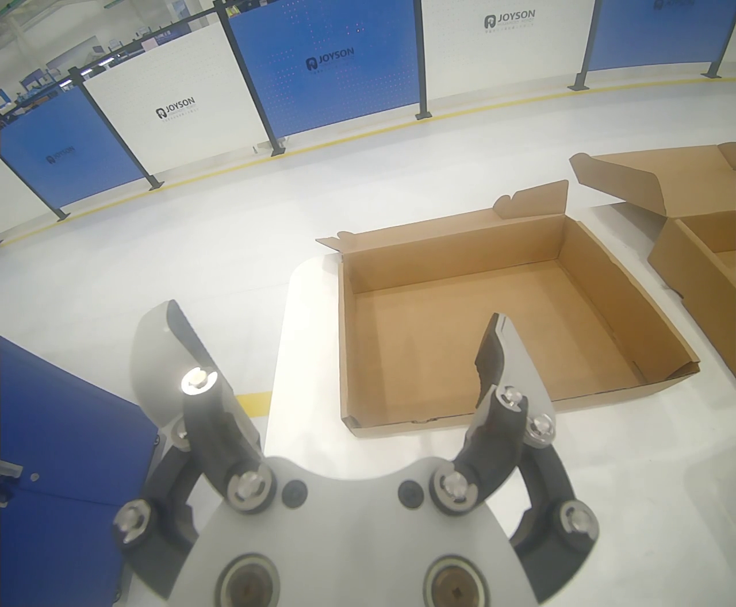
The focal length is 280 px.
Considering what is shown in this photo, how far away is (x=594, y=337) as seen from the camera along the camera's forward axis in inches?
11.98

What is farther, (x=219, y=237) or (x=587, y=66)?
(x=587, y=66)

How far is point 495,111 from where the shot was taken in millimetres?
2370

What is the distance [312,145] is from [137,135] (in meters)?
1.715

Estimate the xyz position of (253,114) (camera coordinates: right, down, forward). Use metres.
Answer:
(-0.971, -1.786, 2.517)

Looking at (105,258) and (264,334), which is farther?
(105,258)

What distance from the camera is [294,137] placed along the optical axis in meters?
2.841

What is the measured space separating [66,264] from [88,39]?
1952mm

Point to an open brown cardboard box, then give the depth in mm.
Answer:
[632, 298], 270 mm

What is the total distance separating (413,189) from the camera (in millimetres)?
1843

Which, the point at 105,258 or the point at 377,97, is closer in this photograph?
the point at 105,258

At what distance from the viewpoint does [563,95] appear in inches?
93.19

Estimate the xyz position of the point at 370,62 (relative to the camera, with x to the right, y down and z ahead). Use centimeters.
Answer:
(11.4, -203.4, 222.7)

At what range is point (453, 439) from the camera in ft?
0.905

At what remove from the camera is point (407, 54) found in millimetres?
2184

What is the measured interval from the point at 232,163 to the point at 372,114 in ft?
5.026

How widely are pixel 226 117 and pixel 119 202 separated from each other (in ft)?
5.187

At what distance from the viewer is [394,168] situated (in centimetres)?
207.2
